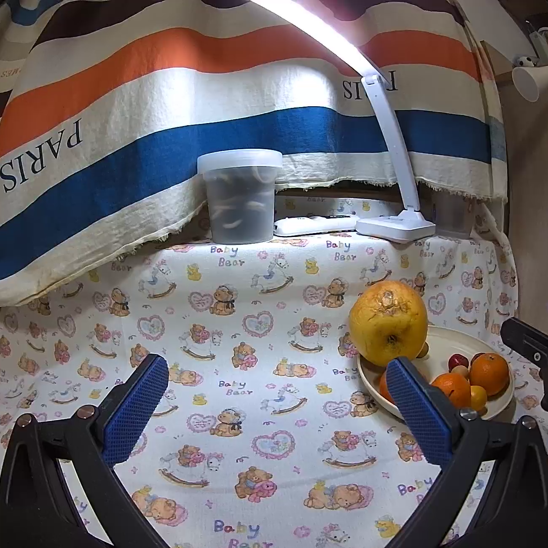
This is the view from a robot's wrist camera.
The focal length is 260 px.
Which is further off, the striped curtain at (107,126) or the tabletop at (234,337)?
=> the tabletop
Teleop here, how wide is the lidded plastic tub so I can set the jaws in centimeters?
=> 8.0 centimeters
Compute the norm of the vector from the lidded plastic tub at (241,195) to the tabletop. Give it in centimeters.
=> 16.5 centimeters
